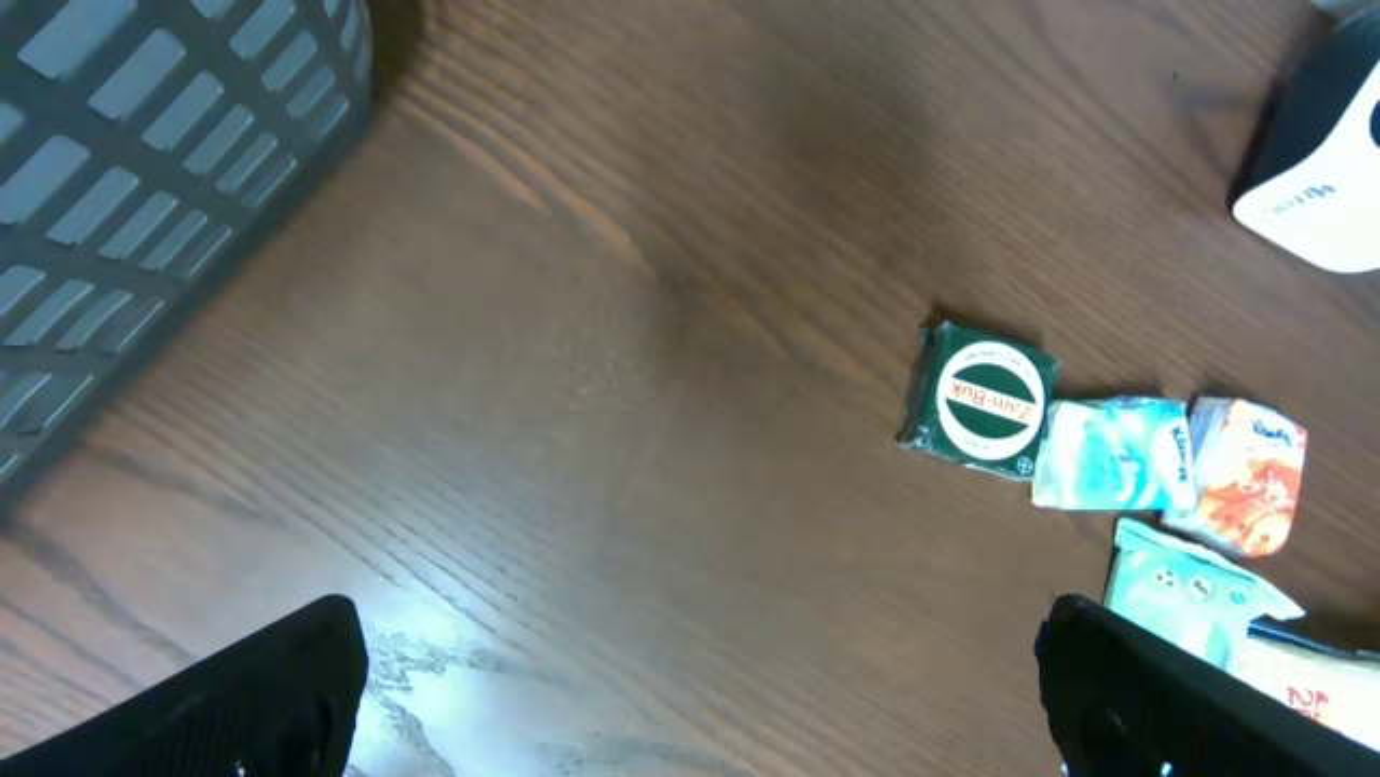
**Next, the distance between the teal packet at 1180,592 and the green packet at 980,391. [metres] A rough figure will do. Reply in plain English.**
The segment joining the teal packet at 1180,592 and the green packet at 980,391 has a length of 0.15 metres.

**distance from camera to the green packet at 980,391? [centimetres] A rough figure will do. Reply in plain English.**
The distance from the camera to the green packet at 980,391 is 33 centimetres.

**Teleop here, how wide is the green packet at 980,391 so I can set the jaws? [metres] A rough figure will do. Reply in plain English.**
The green packet at 980,391 is roughly 0.06 metres across.

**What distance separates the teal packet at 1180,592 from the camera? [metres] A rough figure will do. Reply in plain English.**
The teal packet at 1180,592 appears at a camera distance of 0.35 metres.

